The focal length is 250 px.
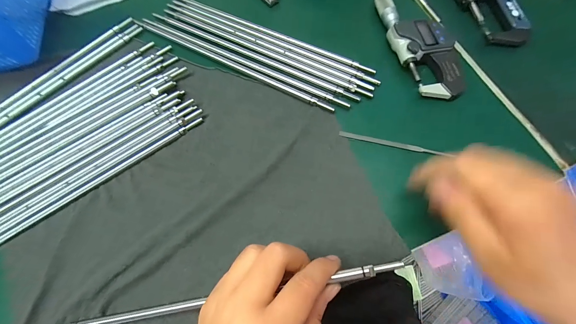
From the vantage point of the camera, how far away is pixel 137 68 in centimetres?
29.0

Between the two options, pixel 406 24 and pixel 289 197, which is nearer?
pixel 289 197

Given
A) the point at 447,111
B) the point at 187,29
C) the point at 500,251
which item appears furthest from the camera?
the point at 187,29

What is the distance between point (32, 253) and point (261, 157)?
0.224 m

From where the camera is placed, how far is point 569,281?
0.453 feet

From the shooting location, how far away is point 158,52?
298 mm

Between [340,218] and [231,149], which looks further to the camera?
[231,149]

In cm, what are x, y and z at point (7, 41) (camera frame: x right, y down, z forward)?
(-31.1, -13.4, 28.0)

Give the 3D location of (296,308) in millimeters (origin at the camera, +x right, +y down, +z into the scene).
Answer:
(5, 83, 142)

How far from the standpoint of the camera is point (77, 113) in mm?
259

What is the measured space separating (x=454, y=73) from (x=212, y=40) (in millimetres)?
268

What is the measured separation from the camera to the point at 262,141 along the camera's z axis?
25.2cm

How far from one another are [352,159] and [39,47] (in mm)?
396

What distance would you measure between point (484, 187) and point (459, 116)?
0.133 meters

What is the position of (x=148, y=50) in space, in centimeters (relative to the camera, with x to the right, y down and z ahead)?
(-16.6, -13.3, 30.0)

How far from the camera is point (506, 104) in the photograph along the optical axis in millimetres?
255

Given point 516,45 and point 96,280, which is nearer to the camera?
point 96,280

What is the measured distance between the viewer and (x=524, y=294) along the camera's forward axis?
147 millimetres

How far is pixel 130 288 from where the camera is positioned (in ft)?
0.707

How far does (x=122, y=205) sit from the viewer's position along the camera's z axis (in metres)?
0.243

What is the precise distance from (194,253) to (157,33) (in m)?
0.263

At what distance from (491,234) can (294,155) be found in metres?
0.160

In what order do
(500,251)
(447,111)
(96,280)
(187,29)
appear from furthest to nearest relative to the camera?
1. (187,29)
2. (447,111)
3. (96,280)
4. (500,251)
